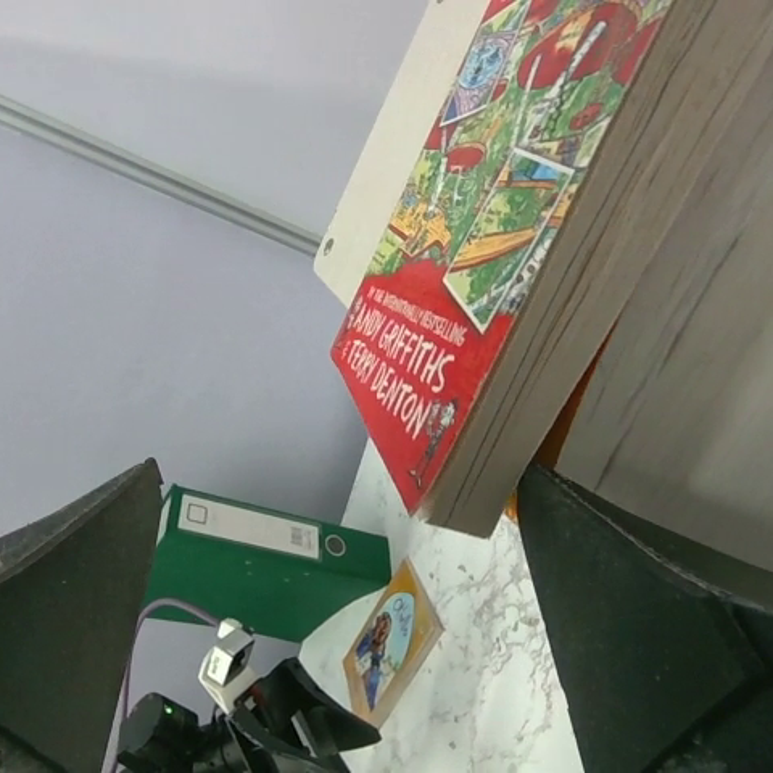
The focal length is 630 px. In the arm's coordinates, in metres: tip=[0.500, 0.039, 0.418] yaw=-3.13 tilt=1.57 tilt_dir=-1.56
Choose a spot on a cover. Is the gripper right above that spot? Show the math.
Cover: at (546, 73)
Spot straight below the gripper: (392, 492)
Error right in the picture ≈ 0.078 m
Error up in the picture ≈ 0.077 m
Picture right, in the arm's axes = (cos(yaw), sin(yaw)) = (cos(-3.13), sin(-3.13)) = (-1.000, -0.012)
Picture up, in the arm's axes = (-sin(yaw), cos(yaw)) = (0.012, -1.000)
Move = error right · picture right + error up · picture up = 0.078 · (-1.000, -0.012) + 0.077 · (0.012, -1.000) = (-0.077, -0.078) m
Goal = tip + move = (0.500, 0.039) + (-0.077, -0.078) = (0.423, -0.039) m
Length of the move = √((-0.077)² + (-0.078)²) = 0.110 m
Lined up (within 0.02 m)? 0.110 ≥ 0.02, so no
